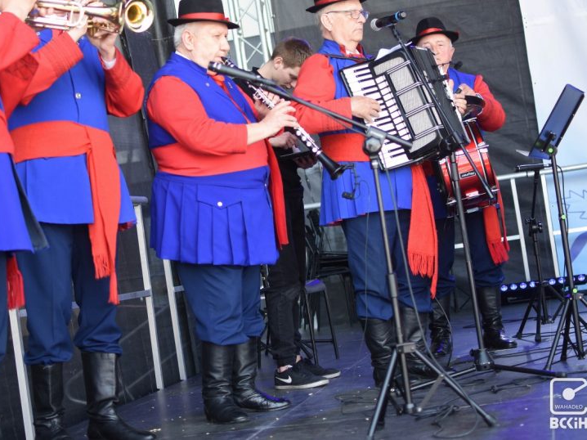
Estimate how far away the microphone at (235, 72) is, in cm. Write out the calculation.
Edges: (208, 65), (273, 83)
Real span across the line of sight: about 22.7 cm
Span in pixels = sqrt((273 - 208)^2 + (83 - 65)^2) = 67 px
Focal length: about 940 px
Distance = focal length * real span / span in pixels = 940 * 22.7 / 67 = 318.5 cm
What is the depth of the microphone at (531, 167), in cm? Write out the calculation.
Edges: (515, 168), (547, 166)
Real span across the line of sight: about 17.9 cm
Span in pixels = sqrt((547 - 515)^2 + (168 - 166)^2) = 32 px
Distance = focal length * real span / span in pixels = 940 * 17.9 / 32 = 525.8 cm
